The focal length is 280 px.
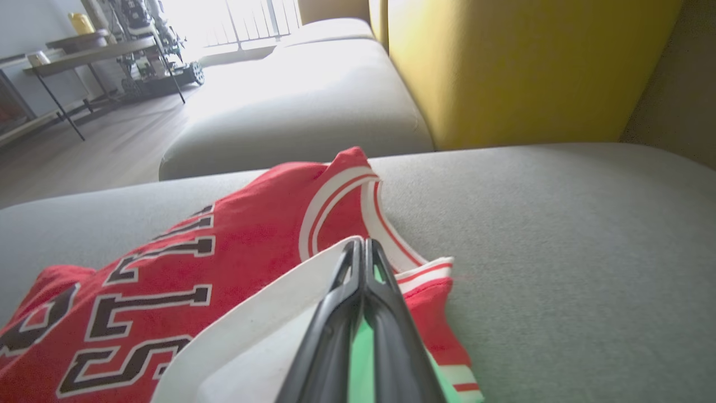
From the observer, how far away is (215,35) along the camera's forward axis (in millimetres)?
3110

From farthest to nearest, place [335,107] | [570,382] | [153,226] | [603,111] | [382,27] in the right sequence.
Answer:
1. [382,27]
2. [335,107]
3. [603,111]
4. [153,226]
5. [570,382]

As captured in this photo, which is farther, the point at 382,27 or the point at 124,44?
the point at 124,44

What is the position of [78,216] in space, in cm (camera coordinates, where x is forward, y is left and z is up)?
(32.8, 34.4, -1.8)

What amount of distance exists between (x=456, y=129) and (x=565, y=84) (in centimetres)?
16.4

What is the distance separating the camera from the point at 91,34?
6.580ft

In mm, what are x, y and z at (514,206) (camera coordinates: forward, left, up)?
(261, -149, -5)

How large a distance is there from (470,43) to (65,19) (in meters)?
3.44

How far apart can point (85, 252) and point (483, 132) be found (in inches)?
21.39

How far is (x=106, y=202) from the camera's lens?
35.0 centimetres

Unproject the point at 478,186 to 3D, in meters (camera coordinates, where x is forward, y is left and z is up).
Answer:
(0.294, -0.128, 0.016)

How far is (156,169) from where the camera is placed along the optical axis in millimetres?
1257

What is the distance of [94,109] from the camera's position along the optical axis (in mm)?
2224

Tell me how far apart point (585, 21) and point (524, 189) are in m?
0.26

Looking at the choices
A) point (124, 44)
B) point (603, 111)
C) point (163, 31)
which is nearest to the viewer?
point (603, 111)

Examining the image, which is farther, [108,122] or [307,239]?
[108,122]

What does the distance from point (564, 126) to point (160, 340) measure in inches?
21.95

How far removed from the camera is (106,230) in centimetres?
29.1

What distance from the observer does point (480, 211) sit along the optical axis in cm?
25.7

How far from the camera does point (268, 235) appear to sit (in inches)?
7.64

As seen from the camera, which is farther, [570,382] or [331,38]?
[331,38]

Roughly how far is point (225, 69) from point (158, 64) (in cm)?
71.1

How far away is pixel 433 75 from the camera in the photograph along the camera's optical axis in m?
0.53
